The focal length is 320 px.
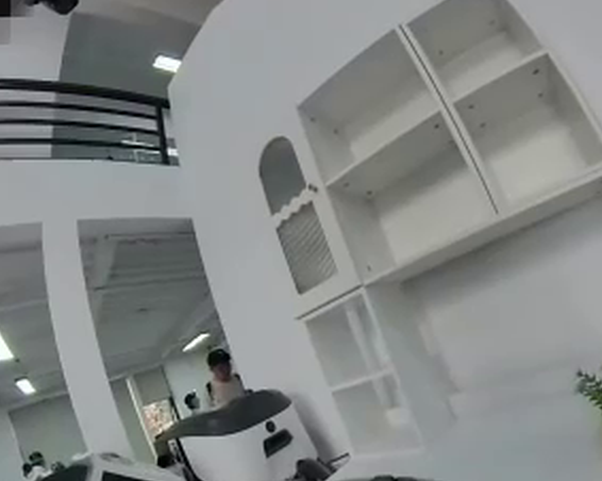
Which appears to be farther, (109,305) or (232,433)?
(109,305)

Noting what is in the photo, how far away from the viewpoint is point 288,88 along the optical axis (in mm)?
1582

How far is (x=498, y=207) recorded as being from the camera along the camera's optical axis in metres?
0.65

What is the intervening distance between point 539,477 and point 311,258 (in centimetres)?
83.6

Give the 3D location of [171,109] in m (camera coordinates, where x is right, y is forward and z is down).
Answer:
(-1.104, 2.796, -1.107)

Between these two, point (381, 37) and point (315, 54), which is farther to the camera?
point (315, 54)

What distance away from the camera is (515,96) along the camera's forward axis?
2.406 ft

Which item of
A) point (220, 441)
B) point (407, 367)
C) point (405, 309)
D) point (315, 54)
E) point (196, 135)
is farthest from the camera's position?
point (196, 135)

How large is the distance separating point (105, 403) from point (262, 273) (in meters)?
1.11

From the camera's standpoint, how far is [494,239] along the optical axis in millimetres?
835

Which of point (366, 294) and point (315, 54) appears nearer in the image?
point (366, 294)

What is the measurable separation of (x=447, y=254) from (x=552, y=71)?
1.791 ft

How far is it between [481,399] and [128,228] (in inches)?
94.04

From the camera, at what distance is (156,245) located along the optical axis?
2.93 m

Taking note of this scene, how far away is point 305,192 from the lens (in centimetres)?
103.2

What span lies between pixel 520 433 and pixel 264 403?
106.6 cm

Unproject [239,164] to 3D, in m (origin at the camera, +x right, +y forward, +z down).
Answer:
(-0.345, 1.893, -0.419)

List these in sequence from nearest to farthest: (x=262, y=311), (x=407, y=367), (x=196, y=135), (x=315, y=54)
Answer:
(x=407, y=367), (x=315, y=54), (x=262, y=311), (x=196, y=135)

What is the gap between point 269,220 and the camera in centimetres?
115.8

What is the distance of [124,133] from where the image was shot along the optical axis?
2715mm

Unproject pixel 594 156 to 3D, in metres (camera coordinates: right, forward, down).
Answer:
(0.677, 0.587, -0.255)

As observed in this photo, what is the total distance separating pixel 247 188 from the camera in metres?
1.81

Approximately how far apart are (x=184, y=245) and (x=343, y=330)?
232.6 cm
